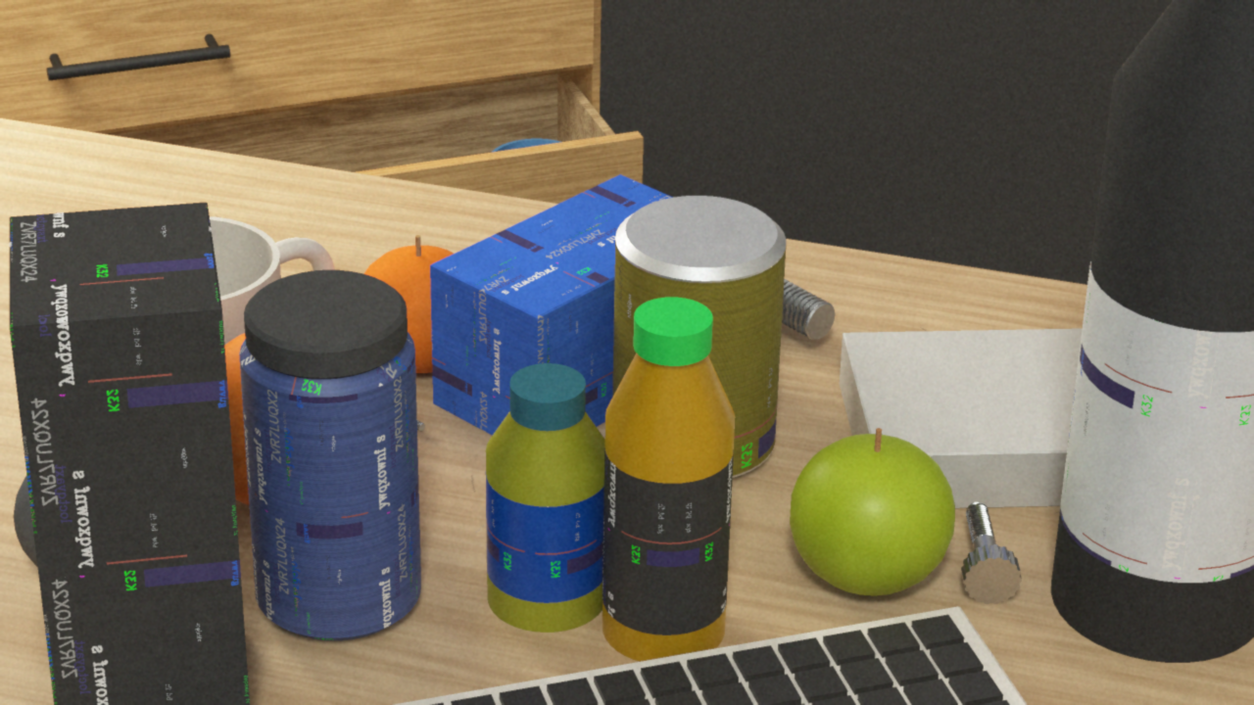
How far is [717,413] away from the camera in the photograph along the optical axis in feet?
3.32

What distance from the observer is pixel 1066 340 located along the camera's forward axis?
4.026ft

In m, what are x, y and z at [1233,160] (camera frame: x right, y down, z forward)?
(0.218, -0.069, 0.950)

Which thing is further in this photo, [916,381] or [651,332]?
[916,381]

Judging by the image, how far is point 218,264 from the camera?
4.013 feet

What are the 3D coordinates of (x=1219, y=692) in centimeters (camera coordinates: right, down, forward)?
(23.6, 13.5, 105.0)

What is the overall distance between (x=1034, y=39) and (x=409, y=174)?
1.20 m

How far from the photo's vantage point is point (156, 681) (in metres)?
0.98

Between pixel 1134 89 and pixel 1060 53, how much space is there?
7.108 ft

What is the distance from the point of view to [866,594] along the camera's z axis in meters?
1.09

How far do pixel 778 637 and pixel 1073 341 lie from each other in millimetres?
257

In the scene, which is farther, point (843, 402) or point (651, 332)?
point (843, 402)

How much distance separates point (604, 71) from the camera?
3031mm

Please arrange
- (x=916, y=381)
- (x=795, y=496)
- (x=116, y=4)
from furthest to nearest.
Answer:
(x=116, y=4), (x=916, y=381), (x=795, y=496)

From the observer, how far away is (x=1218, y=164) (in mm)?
952

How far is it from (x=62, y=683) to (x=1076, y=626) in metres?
0.41

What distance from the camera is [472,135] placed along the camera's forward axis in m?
2.38
